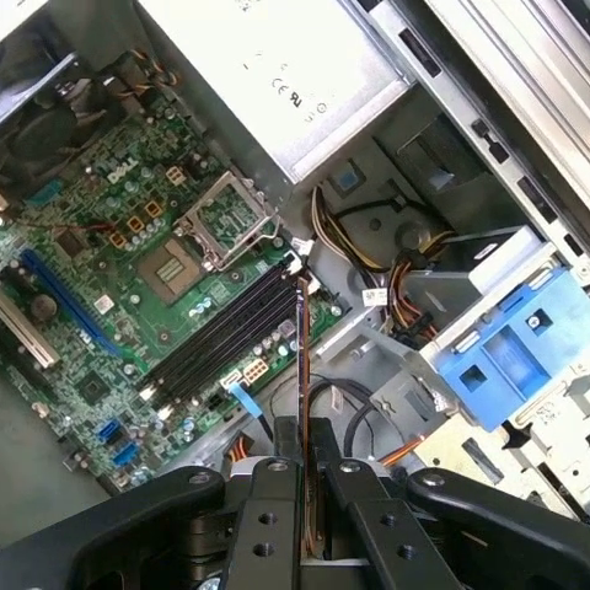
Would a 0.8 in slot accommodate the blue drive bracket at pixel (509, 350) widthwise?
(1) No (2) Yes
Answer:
1
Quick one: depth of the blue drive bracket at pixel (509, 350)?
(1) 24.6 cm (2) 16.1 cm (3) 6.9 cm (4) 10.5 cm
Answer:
1
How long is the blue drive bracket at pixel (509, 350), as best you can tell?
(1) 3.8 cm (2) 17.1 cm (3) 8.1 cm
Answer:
3
